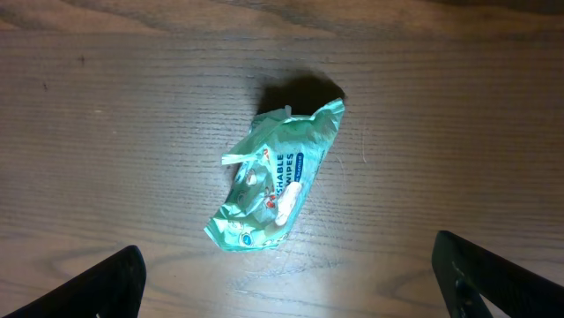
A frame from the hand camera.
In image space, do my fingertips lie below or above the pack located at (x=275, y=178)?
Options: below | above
below
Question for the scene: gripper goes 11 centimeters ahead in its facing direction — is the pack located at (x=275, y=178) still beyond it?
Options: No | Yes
No
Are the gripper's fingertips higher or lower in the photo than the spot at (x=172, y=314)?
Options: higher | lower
higher
